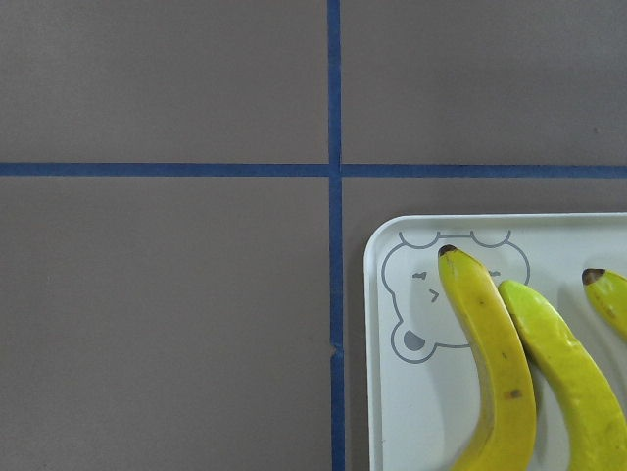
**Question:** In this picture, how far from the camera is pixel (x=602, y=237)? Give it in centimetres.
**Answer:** 35.3 centimetres

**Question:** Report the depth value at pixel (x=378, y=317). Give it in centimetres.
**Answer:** 34.2 centimetres

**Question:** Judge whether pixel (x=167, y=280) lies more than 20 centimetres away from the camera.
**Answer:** yes

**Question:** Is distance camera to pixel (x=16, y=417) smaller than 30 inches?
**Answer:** yes

